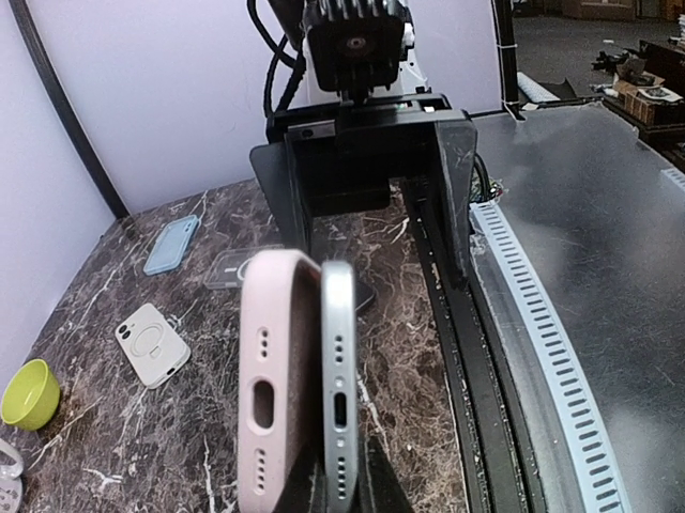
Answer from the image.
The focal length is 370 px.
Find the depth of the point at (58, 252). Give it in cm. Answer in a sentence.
It's roughly 67.1 cm from the lens.

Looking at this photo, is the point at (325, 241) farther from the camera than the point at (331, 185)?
Yes.

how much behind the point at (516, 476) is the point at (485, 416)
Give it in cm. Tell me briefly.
Around 4.6 cm deeper.

